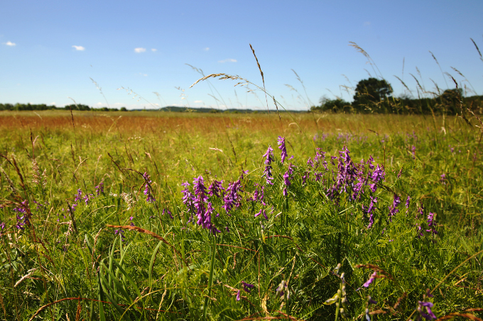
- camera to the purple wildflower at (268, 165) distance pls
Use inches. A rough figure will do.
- 21 in
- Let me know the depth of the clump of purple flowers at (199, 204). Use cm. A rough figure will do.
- 50 cm
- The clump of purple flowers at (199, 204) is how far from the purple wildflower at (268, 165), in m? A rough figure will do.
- 0.14 m
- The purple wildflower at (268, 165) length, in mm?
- 73 mm
